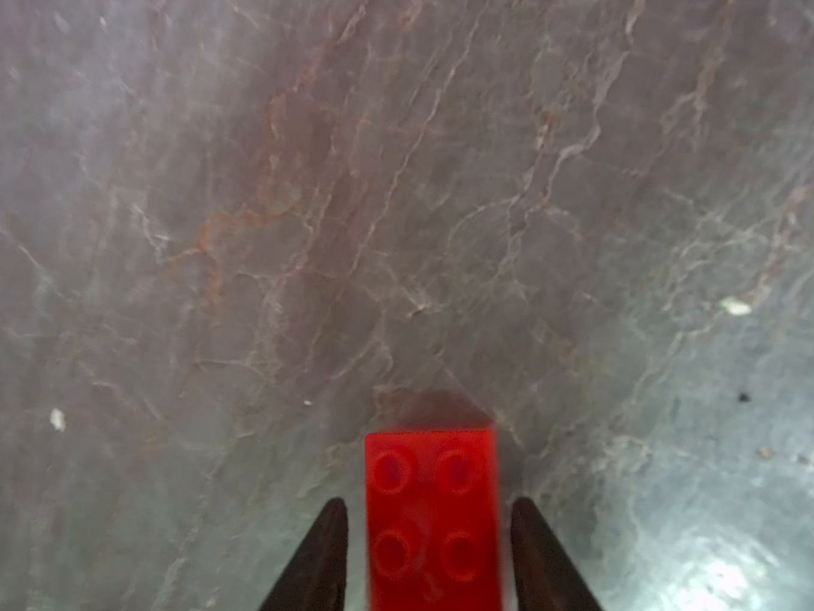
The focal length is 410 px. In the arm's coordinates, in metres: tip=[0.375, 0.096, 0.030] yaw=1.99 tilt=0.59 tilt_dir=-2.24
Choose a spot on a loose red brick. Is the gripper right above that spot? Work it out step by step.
Loose red brick: at (433, 541)
Where the gripper would land: (432, 524)
Error right in the picture: about 0.001 m
Error up in the picture: about -0.002 m
Picture right, in the arm's axes = (cos(yaw), sin(yaw)) = (cos(1.99), sin(1.99)) = (-0.407, 0.913)
Picture up, in the arm's axes = (-sin(yaw), cos(yaw)) = (-0.913, -0.407)
Move = error right * picture right + error up * picture up = 0.001 * (-0.407, 0.913) + (-0.002) * (-0.913, -0.407) = (0.001, 0.002) m
Goal = tip + move = (0.375, 0.096) + (0.001, 0.002) = (0.376, 0.098) m
Distance to move = sqrt(0.001^2 + 0.002^2) = 0.002 m
Lined up (within 0.02 m)? 0.002 < 0.02, so yes
